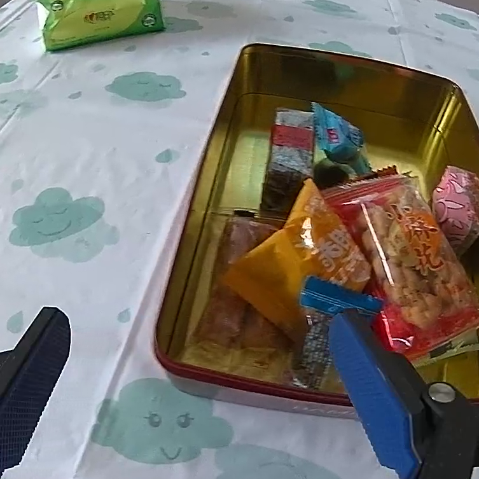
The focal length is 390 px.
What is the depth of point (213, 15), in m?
0.411
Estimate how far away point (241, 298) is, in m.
0.185
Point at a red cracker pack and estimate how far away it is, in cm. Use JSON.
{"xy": [412, 266], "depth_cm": 16.0}
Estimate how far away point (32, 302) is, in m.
0.211
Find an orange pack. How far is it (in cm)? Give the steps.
Pixel: (285, 266)
Edge pixels: (261, 314), (343, 224)
Size in pixels = sqrt((343 - 261)^2 + (314 - 224)^2) = 122 px
Physical size ≈ 5.8 cm
Distance = focal length * physical size / size in pixels = 390 * 5.8 / 122 = 18.5 cm
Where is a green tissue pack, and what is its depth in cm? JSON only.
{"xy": [100, 9], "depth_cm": 35.8}
